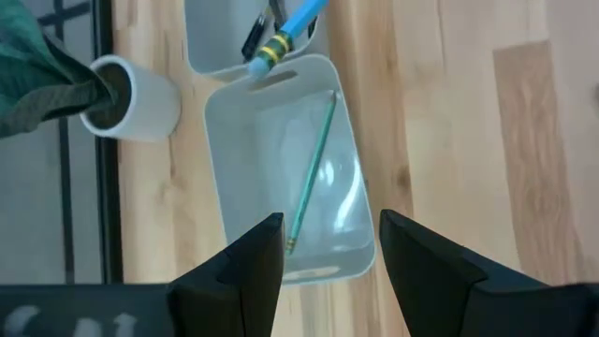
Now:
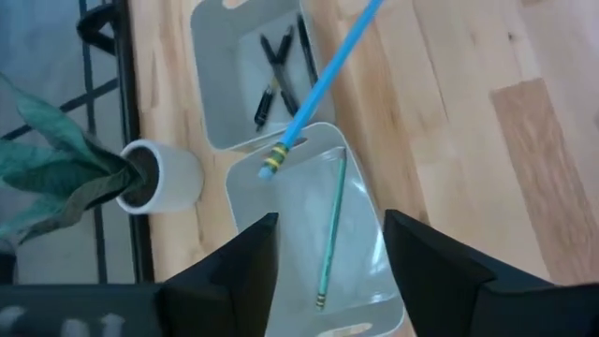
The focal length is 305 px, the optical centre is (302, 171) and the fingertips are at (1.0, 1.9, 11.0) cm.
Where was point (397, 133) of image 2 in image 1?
[391, 82]
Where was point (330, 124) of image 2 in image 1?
[326, 59]
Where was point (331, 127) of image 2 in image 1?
[326, 62]
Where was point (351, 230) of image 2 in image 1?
[330, 181]
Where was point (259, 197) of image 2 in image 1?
[239, 132]
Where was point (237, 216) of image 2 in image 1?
[213, 150]
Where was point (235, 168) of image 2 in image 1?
[215, 97]
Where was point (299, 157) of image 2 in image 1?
[285, 97]
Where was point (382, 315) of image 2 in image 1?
[350, 260]
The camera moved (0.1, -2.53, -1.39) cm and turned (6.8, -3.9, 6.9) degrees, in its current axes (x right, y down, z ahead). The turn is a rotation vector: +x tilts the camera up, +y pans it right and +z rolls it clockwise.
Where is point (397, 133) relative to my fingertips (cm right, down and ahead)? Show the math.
In image 1: (391, 82)
Lens distortion: small
Corrected for the turn = (391, 82) rotated by (-6.8, 3.9, -6.9) degrees = (402, 108)
Shift in y = 108 - 133 = -25 px
Pixels from centre = 108 - 171 = -63 px
Depth = (focal length * move down - pixels from centre * move ahead) / shift = (305 * (-2.53) - (-63) * (-1.39)) / (-25) = (-771.65 - 87.57) / (-25) = -859.22 / (-25) = 34.4 cm
Right of the camera = (x - centre x) * depth / focal length = (397 - 302) * 34.4 / 305 = 10.7 cm
Down from the camera = (y - centre y) * depth / focal length = (133 - 171) * 34.4 / 305 = -4.3 cm
From the fingertips = (right, down, depth) - fingertips = (10.7, -4.3, 34.4) - (1.0, 1.9, 11.0) = (9.7, -6.2, 23.4) cm
Is that point where the fingertips would close? no
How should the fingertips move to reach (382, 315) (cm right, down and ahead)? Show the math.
In image 1: (350, 260)
Lens distortion: small
Corrected for the turn = (350, 260) rotated by (-6.8, 3.9, -6.9) degrees = (387, 294)
Shift in y = 294 - 315 = -21 px
Pixels from centre = 294 - 171 = 123 px
Depth = (focal length * move down - pixels from centre * move ahead) / shift = (305 * (-2.53) - 123 * (-1.39)) / (-21) = (-771.65 - (-170.97)) / (-21) = -600.68 / (-21) = 28.6 cm
Right of the camera = (x - centre x) * depth / focal length = (382 - 302) * 28.6 / 305 = 7.5 cm
Down from the camera = (y - centre y) * depth / focal length = (315 - 171) * 28.6 / 305 = 13.5 cm
From the fingertips = (right, down, depth) - fingertips = (7.5, 13.5, 28.6) - (1.0, 1.9, 11.0) = (6.5, 11.6, 17.6) cm
Is that point where the fingertips would close? no
